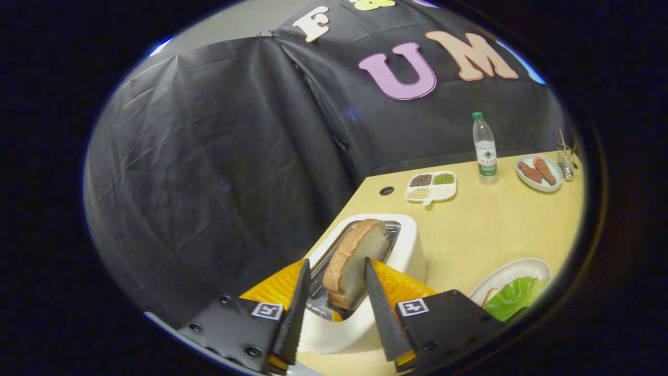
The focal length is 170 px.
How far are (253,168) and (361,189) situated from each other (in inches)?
18.62

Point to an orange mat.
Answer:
(404, 288)

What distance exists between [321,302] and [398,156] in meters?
0.863

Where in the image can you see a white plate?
(521, 267)

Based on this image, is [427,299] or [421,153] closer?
[427,299]

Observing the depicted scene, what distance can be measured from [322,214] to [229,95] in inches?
32.14

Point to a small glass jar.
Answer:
[565, 163]

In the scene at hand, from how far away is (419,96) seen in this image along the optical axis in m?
0.601

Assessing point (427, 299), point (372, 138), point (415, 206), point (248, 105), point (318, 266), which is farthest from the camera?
point (372, 138)

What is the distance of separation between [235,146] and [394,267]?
680 millimetres

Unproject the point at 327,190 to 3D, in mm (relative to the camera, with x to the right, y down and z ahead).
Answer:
(-59, -24, 906)

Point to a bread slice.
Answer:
[489,296]

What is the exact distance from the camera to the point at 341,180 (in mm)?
928

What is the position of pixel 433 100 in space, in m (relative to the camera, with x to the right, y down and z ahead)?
(0.429, -0.489, 0.572)

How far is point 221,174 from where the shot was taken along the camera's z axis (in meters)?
0.511

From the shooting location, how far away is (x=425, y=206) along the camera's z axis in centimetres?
46.4

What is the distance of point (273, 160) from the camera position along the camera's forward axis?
0.682 meters

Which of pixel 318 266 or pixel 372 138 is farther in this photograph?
pixel 372 138

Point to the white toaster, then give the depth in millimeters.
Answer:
[409,250], 169 millimeters

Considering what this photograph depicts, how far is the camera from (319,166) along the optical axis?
0.861 metres

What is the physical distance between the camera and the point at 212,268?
430 mm

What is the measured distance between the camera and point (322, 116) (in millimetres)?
855

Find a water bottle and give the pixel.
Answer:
(484, 152)
